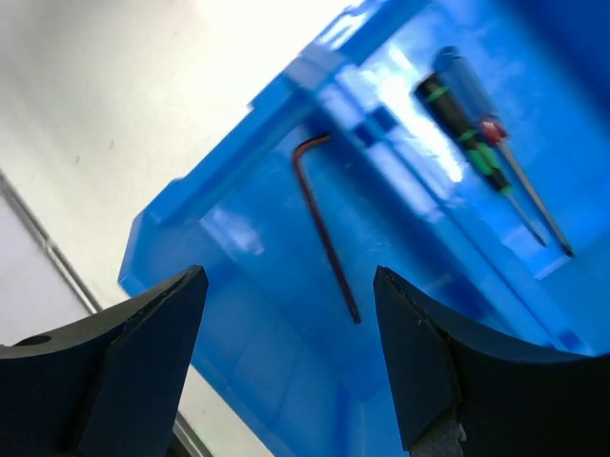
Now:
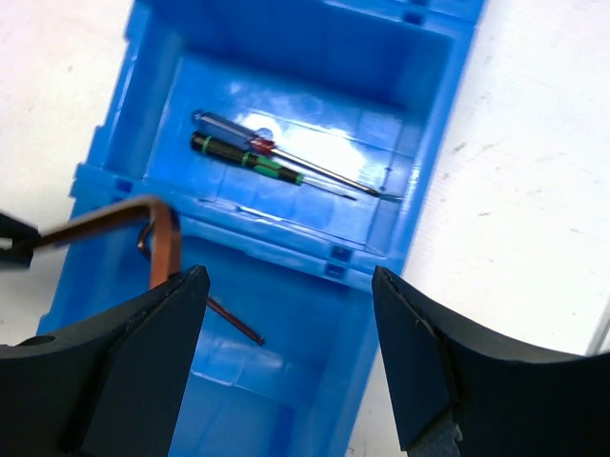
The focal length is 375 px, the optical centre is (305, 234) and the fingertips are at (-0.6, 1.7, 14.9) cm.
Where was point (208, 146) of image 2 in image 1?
[437, 98]
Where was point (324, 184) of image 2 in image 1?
[525, 210]
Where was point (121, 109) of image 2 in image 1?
[387, 1]
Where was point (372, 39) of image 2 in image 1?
out of view
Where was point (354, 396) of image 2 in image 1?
out of view
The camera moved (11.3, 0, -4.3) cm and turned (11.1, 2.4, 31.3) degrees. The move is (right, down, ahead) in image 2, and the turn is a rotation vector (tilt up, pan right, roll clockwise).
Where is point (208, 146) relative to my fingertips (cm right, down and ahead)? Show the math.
Same point in image 1: (437, 98)
Lens distortion: small
Corrected for the turn = (437, 98) rotated by (-11.1, -2.4, -31.3) degrees = (348, 133)
Disparity in x = 348 - 208 = 140 px
Pixels from centre = 348 - 305 = 43 px
Depth = (focal length * move right - pixels from centre * move ahead) / disparity = (375 * 11.3 - 43 * (-4.3)) / 140 = (4237.5 - (-184.9)) / 140 = 4422.4 / 140 = 31.6 cm
Right of the camera = (x - centre x) * depth / focal length = (208 - 305) * 31.6 / 375 = -8.2 cm
Down from the camera = (y - centre y) * depth / focal length = (146 - 234) * 31.6 / 375 = -7.4 cm
Offset = (right, down, depth) - fingertips = (-8.2, -7.4, 31.6) - (-0.6, 1.7, 14.9) = (-7.6, -9.1, 16.7) cm
Would the fingertips close on that exact spot? no
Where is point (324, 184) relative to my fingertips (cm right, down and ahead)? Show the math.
Same point in image 1: (525, 210)
Lens distortion: small
Corrected for the turn = (525, 210) rotated by (-11.1, -2.4, -31.3) degrees = (477, 177)
Disparity in x = 477 - 324 = 153 px
Pixels from centre = 477 - 305 = 172 px
Depth = (focal length * move right - pixels from centre * move ahead) / disparity = (375 * 11.3 - 172 * (-4.3)) / 153 = (4237.5 - (-739.6)) / 153 = 4977.1 / 153 = 32.5 cm
Right of the camera = (x - centre x) * depth / focal length = (324 - 305) * 32.5 / 375 = 1.6 cm
Down from the camera = (y - centre y) * depth / focal length = (184 - 234) * 32.5 / 375 = -4.3 cm
Offset = (right, down, depth) - fingertips = (1.6, -4.3, 32.5) - (-0.6, 1.7, 14.9) = (2.2, -6.0, 17.6) cm
Would the fingertips close on that exact spot? no
